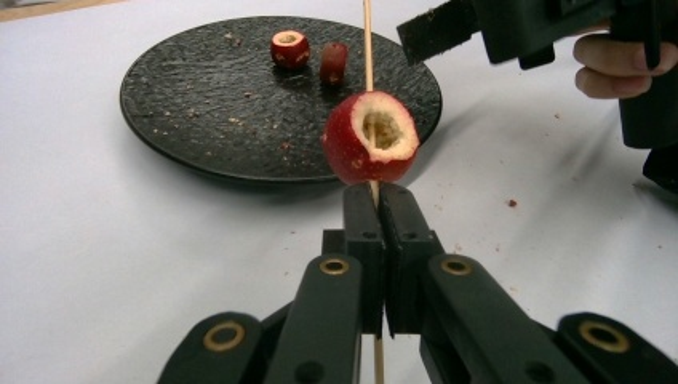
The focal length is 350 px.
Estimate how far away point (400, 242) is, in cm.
7.5
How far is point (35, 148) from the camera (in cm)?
20.1
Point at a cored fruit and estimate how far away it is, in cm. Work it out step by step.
Position in the image: (360, 160)
Edge pixels: (367, 91), (372, 179)
Size in the image = √((372 − 367)² + (179 − 91)²) = 88 px
True size ≈ 2.6 cm
Distance = focal length × true size ÷ size in the image = 350 × 2.6 ÷ 88 = 10.3 cm
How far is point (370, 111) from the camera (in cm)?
10.2
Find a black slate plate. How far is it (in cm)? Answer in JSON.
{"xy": [229, 114], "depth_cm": 22.1}
